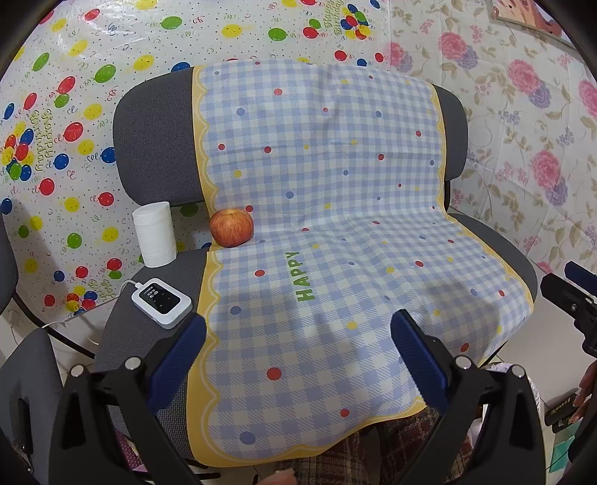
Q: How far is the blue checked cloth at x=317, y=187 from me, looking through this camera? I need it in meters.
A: 0.447 m.
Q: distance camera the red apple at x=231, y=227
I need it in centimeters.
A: 38.9 cm.
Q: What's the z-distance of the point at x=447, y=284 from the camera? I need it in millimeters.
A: 308 mm.
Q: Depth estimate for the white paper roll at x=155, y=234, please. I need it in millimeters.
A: 341 mm.
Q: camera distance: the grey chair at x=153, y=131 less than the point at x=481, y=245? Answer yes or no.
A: Yes.
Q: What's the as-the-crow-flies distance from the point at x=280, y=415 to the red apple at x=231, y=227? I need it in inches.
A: 12.0 in.
